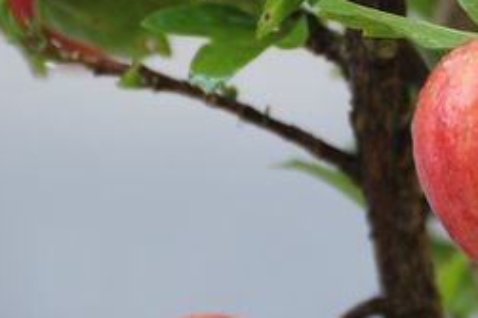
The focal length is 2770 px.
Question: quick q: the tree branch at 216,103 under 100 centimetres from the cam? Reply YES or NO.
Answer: YES

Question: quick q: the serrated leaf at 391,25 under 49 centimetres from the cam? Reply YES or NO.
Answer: NO

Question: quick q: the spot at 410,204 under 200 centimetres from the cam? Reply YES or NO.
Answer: YES

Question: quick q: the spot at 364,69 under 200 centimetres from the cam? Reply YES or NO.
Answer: YES

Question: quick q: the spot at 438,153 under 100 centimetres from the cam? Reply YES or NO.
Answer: YES

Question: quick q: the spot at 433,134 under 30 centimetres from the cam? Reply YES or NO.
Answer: NO

